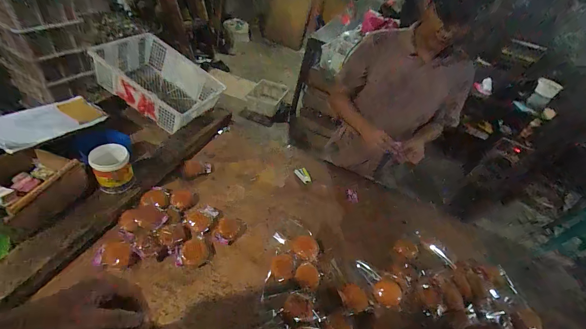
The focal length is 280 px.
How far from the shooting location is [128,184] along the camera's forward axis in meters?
0.940

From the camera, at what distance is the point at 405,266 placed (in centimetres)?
97.1

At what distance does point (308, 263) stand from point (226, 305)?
0.280 metres

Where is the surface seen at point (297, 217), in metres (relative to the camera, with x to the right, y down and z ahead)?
(0.017, 0.210, 1.115)

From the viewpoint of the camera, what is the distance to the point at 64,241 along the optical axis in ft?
2.619

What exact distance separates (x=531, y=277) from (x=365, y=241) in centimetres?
63.4

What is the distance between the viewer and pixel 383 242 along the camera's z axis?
1145mm

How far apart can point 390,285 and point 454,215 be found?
523mm

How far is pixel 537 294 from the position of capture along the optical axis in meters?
1.038

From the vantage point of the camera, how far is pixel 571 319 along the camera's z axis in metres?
0.943

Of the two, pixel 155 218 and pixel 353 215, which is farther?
pixel 353 215

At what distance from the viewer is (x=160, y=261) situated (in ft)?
2.782

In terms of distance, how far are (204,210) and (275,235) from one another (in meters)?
0.269

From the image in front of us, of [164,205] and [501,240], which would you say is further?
[501,240]

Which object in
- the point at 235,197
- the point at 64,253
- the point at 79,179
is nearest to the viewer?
the point at 64,253

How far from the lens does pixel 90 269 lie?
0.808 meters

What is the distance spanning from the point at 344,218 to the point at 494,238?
664mm

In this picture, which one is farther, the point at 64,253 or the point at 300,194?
the point at 300,194

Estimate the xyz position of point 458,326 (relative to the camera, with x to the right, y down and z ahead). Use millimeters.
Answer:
(493, 482, 833)

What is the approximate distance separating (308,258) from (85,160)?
815 mm

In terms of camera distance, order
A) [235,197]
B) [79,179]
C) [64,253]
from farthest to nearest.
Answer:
1. [235,197]
2. [79,179]
3. [64,253]

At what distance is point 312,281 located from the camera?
88.8 centimetres

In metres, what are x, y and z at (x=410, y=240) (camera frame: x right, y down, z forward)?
(0.485, 0.316, 1.155)
